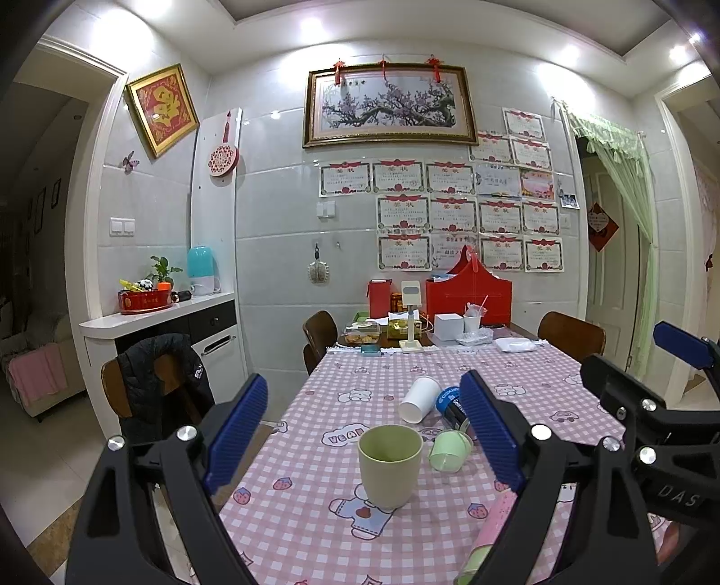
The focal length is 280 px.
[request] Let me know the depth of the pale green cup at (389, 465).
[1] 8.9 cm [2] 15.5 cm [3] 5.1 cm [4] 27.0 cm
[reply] 4
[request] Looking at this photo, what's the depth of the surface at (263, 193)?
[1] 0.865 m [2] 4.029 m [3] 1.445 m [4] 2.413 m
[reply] 3
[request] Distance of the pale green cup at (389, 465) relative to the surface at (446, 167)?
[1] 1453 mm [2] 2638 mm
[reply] 1
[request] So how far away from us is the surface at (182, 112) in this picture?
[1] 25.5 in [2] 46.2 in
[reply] 2
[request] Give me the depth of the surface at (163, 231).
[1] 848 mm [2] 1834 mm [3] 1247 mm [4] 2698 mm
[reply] 3
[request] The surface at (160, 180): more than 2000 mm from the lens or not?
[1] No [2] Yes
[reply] 1
